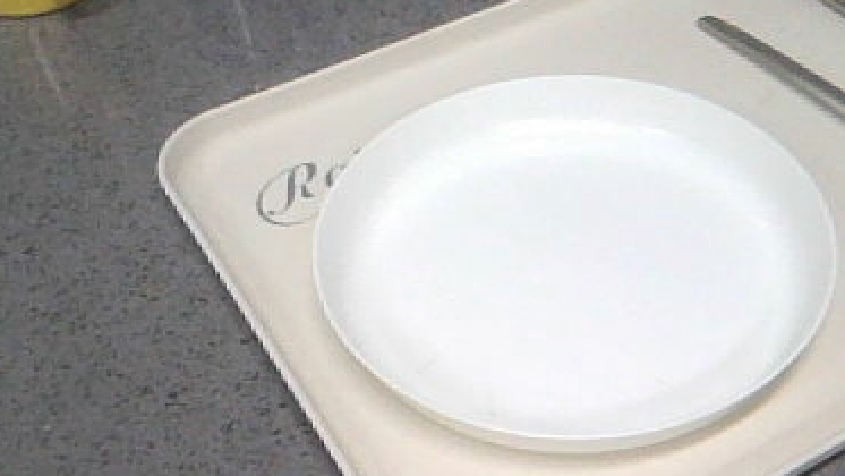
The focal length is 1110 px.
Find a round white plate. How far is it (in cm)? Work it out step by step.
Pixel: (578, 264)
Edge pixels: (316, 262), (834, 262)
Size in the image = 834 - 316 = 518 px
Actual size ≈ 18.0 cm
Distance from the camera = focal length · actual size / size in the image = 1110 · 18.0 / 518 = 38.6 cm
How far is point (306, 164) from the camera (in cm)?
44.7
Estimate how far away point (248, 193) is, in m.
0.437
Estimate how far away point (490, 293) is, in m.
0.395
